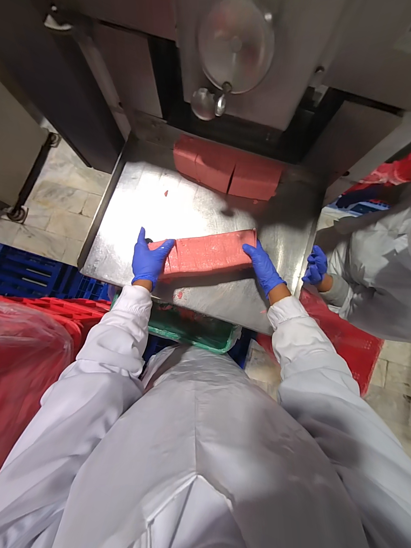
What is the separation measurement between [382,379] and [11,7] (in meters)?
2.30

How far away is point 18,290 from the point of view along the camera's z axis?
1.28m

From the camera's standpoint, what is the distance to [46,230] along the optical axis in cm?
147.1

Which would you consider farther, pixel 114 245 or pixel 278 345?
pixel 114 245

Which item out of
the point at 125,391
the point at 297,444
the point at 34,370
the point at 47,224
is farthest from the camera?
the point at 47,224

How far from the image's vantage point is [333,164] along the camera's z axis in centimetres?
50.2

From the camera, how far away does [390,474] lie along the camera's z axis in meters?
0.19

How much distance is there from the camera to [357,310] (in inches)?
21.70

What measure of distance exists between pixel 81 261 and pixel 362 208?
1884 mm

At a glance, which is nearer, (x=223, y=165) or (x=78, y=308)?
(x=223, y=165)

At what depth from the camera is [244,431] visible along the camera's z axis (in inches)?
8.68

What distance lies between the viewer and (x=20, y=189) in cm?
143.2

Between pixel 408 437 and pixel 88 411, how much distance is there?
6.740 feet

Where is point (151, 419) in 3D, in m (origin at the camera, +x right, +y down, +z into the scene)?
(-0.067, 0.181, 0.248)

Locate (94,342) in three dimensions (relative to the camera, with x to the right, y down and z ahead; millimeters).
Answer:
(-186, 115, 335)

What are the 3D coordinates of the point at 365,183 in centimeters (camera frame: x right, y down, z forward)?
(105.8, -60.3, 132.3)

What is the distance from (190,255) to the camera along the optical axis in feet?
1.66

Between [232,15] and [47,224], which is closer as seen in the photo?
[232,15]

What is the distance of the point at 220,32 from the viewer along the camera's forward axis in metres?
0.23

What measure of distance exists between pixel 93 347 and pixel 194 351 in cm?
39.8

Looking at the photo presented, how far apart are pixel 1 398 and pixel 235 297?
0.53 m

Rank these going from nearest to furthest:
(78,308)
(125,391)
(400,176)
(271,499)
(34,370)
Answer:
(271,499)
(125,391)
(34,370)
(78,308)
(400,176)

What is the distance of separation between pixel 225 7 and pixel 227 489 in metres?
0.46
